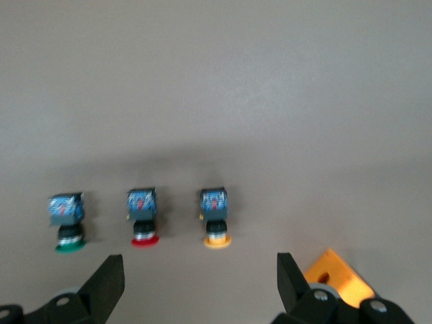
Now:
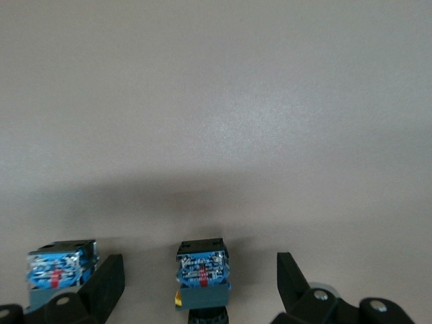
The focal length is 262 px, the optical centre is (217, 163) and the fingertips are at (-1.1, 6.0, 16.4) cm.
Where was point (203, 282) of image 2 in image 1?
[214, 207]
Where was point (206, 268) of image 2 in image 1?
[215, 200]
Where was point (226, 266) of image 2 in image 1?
[226, 200]
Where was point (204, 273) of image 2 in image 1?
[214, 202]
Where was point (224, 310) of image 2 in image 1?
[224, 222]
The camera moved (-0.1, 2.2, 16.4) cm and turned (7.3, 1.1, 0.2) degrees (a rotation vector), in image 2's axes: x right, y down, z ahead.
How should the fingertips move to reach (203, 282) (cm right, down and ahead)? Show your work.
In image 1: (214, 207)
Lens distortion: small
With the camera's turn undone = (214, 207) rotated by (-7.3, -1.1, -0.2) degrees = (209, 242)
Disparity in y = 242 - 282 = -40 px
Pixels from centre = 242 - 163 = 79 px
Depth = (focal length × move down - pixels from centre × move ahead) / disparity = (262 × 2.2 - 79 × 16.4) / (-40) = (576.4 - 1295.6) / (-40) = -719.2 / (-40) = 18.0 cm
Right of the camera = (x - centre x) × depth / focal length = (203 - 217) × 18.0 / 262 = -1.0 cm
Down from the camera = (y - centre y) × depth / focal length = (282 - 163) × 18.0 / 262 = 8.2 cm
From the fingertips = (right, down, depth) - fingertips = (-1.0, 8.2, 18.0) - (-1.1, 6.0, 16.4) = (0.1, 2.2, 1.6) cm
Between the fingers? no
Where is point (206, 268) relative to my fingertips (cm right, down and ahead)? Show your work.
In image 1: (215, 200)
Lens distortion: small
With the camera's turn undone = (215, 200) rotated by (-7.3, -1.1, -0.2) degrees = (210, 235)
Disparity in y = 235 - 268 = -33 px
Pixels from centre = 235 - 163 = 72 px
Depth = (focal length × move down - pixels from centre × move ahead) / disparity = (262 × 2.2 - 72 × 16.4) / (-33) = (576.4 - 1180.8) / (-33) = -604.4 / (-33) = 18.3 cm
Right of the camera = (x - centre x) × depth / focal length = (206 - 217) × 18.3 / 262 = -0.8 cm
Down from the camera = (y - centre y) × depth / focal length = (268 - 163) × 18.3 / 262 = 7.3 cm
From the fingertips = (right, down, depth) - fingertips = (-0.8, 7.3, 18.3) - (-1.1, 6.0, 16.4) = (0.3, 1.3, 1.9) cm
Between the fingers? no
